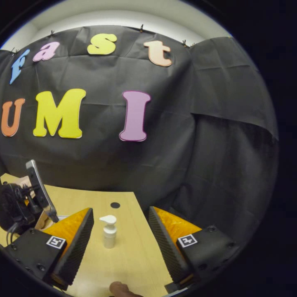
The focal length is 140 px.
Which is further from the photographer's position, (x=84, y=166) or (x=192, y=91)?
(x=192, y=91)

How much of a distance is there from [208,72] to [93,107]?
0.901 metres

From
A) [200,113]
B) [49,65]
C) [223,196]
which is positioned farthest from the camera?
[200,113]

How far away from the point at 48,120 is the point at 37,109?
115 millimetres

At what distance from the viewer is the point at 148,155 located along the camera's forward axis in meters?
0.820

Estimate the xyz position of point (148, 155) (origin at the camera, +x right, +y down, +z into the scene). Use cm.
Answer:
(-0.3, 4.6, 81.7)

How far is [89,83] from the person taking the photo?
58.9 centimetres

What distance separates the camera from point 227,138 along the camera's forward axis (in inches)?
29.70

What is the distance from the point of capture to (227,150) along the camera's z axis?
2.462 feet

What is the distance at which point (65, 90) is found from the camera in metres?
0.545

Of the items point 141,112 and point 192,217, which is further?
point 192,217

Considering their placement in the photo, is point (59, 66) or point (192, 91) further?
point (192, 91)

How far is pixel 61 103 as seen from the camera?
0.554 metres

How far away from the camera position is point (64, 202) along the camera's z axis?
0.527m

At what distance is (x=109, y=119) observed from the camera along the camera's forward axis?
0.655 metres

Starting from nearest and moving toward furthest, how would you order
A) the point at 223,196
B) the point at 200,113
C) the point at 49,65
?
the point at 49,65 < the point at 223,196 < the point at 200,113

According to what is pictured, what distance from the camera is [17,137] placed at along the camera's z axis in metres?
0.498

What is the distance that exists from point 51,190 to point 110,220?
56.3 centimetres

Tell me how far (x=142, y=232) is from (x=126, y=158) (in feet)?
1.596

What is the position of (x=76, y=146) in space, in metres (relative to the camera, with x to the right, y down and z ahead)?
(-0.396, -0.013, 0.631)

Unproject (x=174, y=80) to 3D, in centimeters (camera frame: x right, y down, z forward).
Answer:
(21.1, -53.9, 77.7)

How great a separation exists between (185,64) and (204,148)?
768 mm

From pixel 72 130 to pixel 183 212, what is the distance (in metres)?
1.127
